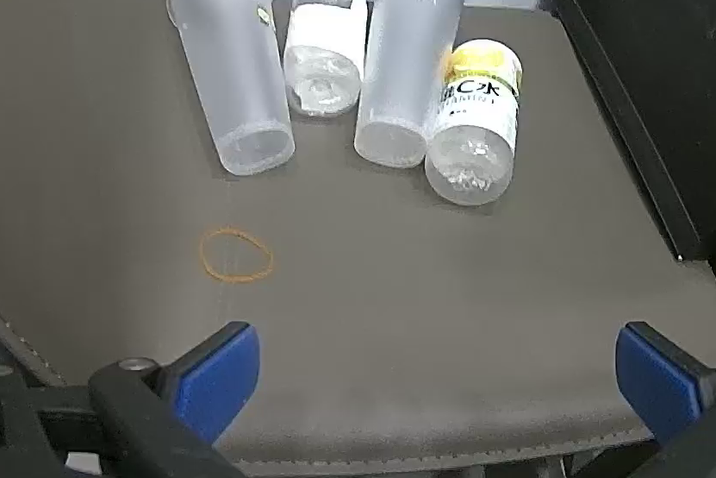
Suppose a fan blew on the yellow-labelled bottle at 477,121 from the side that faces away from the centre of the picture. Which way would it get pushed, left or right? left
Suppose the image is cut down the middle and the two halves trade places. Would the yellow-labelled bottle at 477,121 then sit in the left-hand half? yes
